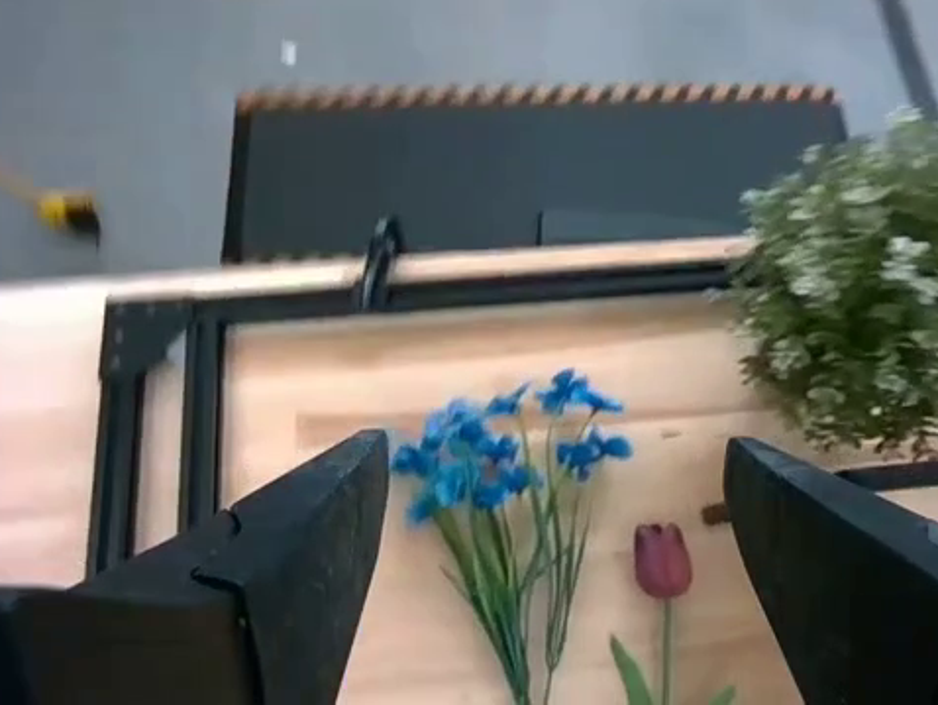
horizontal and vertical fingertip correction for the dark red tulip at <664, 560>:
Right by 3in, down by 8in.
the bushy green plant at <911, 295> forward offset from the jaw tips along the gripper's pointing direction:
7in.
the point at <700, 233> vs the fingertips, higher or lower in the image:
Higher.
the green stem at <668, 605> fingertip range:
14in.
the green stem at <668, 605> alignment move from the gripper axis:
Right by 4in, down by 10in.
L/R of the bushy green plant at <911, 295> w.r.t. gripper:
Right.
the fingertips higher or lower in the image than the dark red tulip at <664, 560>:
Higher.
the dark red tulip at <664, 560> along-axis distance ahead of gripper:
9in.
